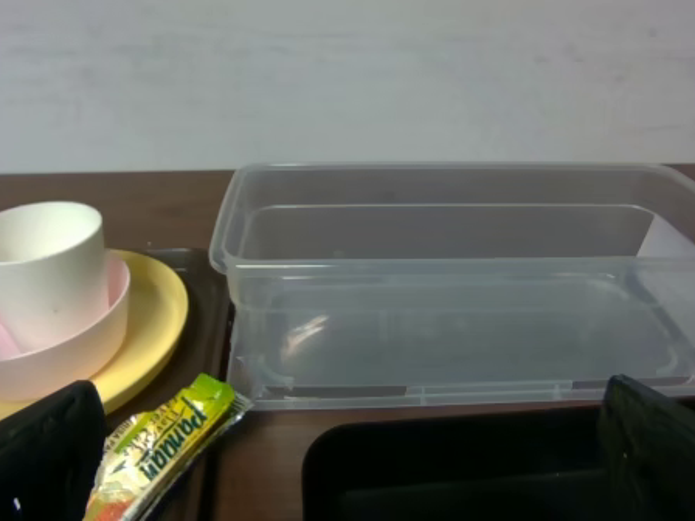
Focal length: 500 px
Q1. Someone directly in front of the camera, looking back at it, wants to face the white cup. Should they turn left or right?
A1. right

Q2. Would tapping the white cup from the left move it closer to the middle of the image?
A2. yes

